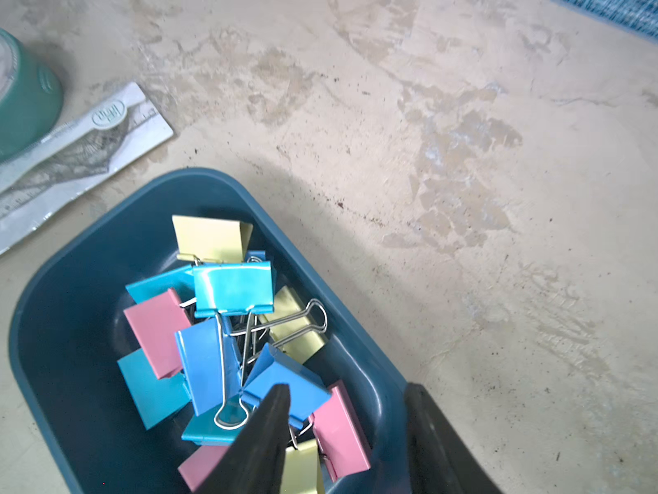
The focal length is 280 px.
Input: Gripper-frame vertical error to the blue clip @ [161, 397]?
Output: 8.7 centimetres down
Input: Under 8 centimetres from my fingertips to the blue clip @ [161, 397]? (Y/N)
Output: N
